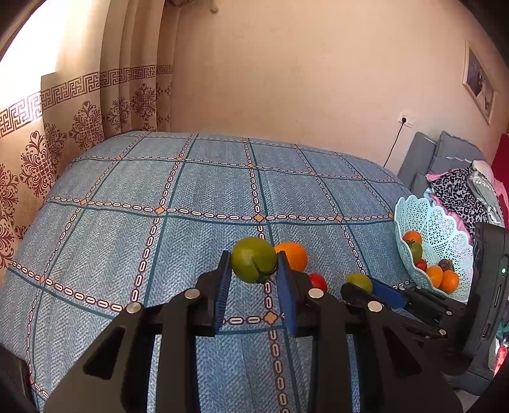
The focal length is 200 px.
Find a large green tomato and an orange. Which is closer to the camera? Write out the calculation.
Large green tomato: at (253, 257), depth: about 11.3 cm
Orange: at (296, 253), depth: about 18.8 cm
Comparison: 11.3 < 18.8
Answer: large green tomato
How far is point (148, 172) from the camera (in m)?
0.28
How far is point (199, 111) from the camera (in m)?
0.98
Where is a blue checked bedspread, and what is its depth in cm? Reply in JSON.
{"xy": [143, 214], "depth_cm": 22.1}
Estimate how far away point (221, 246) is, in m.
0.22
